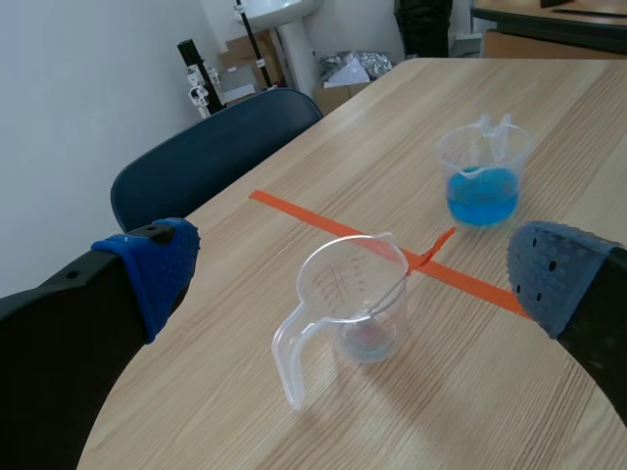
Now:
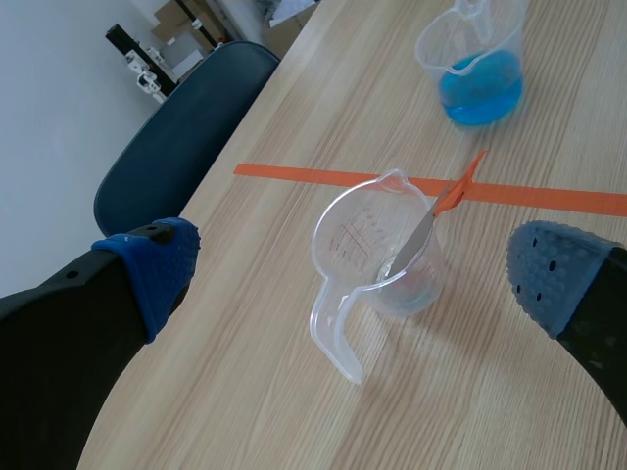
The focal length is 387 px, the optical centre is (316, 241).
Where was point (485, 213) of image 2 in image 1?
[454, 298]
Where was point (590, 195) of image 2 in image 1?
hidden
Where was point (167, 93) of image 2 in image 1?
[212, 111]
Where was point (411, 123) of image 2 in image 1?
[417, 205]
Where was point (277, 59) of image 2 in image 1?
[321, 115]
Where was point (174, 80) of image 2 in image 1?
[222, 102]
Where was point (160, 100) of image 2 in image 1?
[203, 115]
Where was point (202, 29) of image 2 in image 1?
[263, 69]
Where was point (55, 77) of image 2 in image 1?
[120, 64]
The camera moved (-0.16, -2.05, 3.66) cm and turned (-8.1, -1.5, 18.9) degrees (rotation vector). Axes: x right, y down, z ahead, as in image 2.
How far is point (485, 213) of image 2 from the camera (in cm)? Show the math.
Same point in image 1: (454, 298)
Lens distortion: small
Without the rotation = (454, 298) rotated by (8.1, 1.5, -18.9) degrees = (467, 195)
Disparity in x = 467 - 485 = -18 px
Pixels from centre = 467 - 316 = 151 px
Depth = (focal length × move right - pixels from centre × move ahead) / disparity = (387 × (-0.16) - 151 × 3.66) / (-18) = (-61.92 - 552.66) / (-18) = -614.58 / (-18) = 34.1 cm
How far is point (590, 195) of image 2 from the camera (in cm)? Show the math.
Same point in image 1: hidden, so can't triangulate
Depth ≈ 30.0 cm
